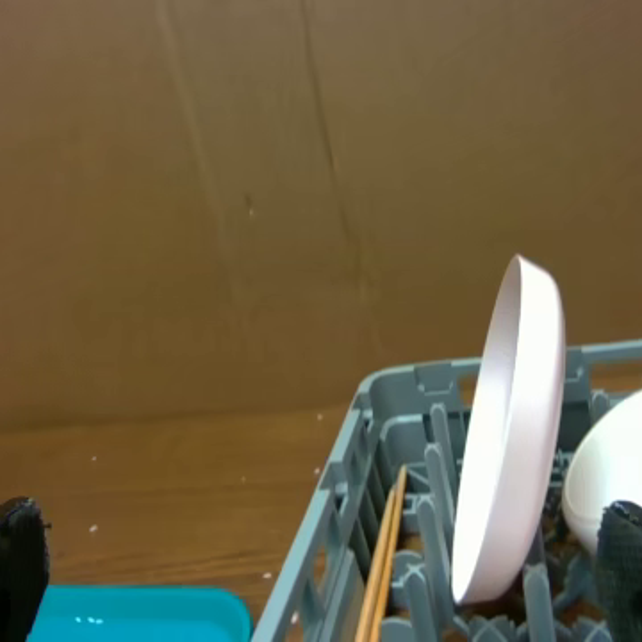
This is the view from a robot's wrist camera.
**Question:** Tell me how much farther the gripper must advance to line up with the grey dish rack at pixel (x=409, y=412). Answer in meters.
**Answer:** About 0.329 meters along the axis.

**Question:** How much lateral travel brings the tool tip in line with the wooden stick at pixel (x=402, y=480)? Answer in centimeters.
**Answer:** Just about 6.3 centimeters to the right.

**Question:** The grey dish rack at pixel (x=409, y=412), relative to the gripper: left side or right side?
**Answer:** Right, that's it.

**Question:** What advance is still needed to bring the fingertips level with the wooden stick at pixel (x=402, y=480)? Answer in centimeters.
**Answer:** About 29.0 centimeters along the axis.

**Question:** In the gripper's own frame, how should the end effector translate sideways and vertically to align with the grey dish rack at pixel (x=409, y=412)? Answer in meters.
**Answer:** Move 0.071 meters to the right and 0.196 meters down.

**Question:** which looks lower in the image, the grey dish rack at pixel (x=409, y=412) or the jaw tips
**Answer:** The jaw tips are lower in the image.

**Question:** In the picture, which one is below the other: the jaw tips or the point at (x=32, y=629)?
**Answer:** In the picture, the point at (x=32, y=629) is below the jaw tips.

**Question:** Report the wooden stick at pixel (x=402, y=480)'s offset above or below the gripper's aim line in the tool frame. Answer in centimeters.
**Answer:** The TCP, moving up or down in the gripper's own frame to center on the wooden stick at pixel (x=402, y=480), needs to go 23.3 centimeters down.

